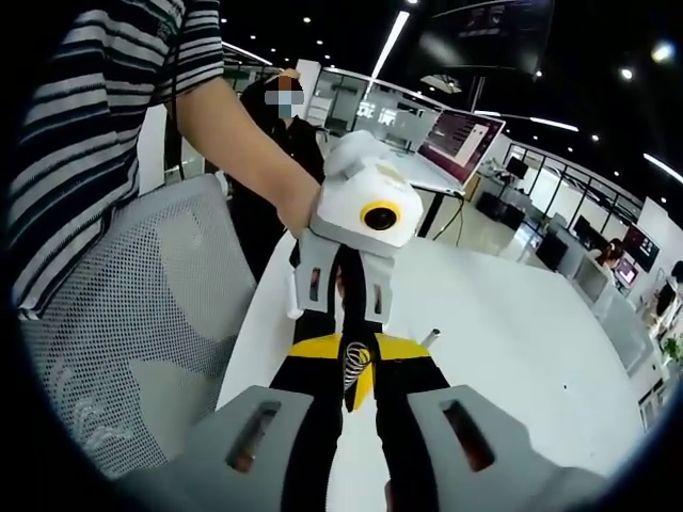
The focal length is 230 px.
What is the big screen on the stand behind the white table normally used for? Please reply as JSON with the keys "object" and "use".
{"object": "large screen on a stand", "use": "displaying images, video or computer content"}

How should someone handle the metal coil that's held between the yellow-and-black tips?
Grip it gently, without crushing or stretching it.

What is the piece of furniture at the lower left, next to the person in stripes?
A mesh-backed chair

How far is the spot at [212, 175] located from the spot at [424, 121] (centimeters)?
540.5cm

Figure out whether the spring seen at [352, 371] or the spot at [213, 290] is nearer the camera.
the spring seen at [352, 371]

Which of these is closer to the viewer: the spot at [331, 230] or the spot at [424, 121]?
the spot at [331, 230]

